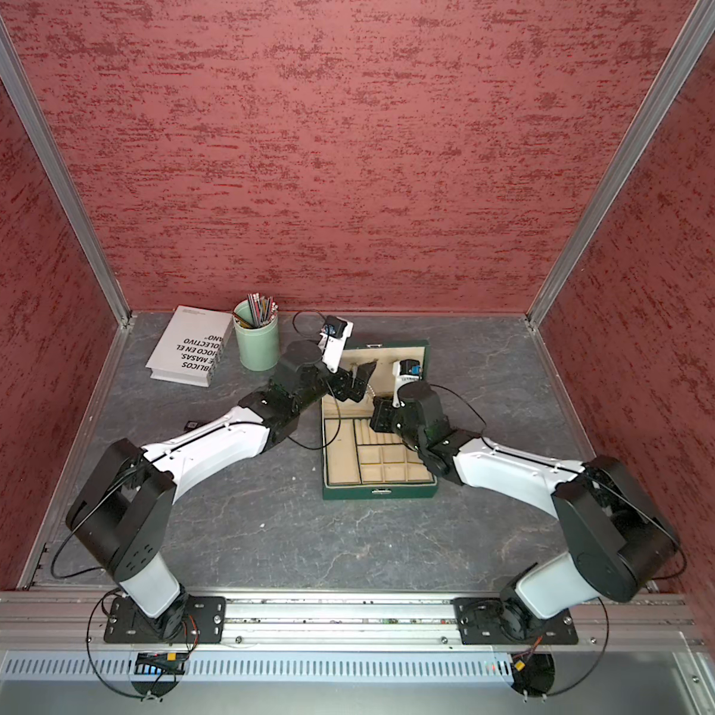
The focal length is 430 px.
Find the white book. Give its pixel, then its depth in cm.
(189, 350), 109.3 cm
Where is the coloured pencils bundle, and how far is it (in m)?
(262, 310), 1.042 m
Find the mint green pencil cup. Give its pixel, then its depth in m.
(264, 351), 1.040 m
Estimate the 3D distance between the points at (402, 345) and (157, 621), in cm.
63.6
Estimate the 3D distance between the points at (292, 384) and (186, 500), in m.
0.432
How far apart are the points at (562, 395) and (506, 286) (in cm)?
32.5
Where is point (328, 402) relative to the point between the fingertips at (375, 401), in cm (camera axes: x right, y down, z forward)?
-9.9, 0.7, 4.2
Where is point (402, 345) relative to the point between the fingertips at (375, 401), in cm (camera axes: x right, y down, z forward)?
5.2, -11.9, -3.2
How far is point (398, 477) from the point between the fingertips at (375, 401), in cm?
16.2
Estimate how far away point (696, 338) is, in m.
0.755
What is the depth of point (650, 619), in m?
0.774
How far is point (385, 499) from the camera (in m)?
0.893
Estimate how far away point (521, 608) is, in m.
0.657
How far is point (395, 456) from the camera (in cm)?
90.8
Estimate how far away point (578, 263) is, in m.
1.089
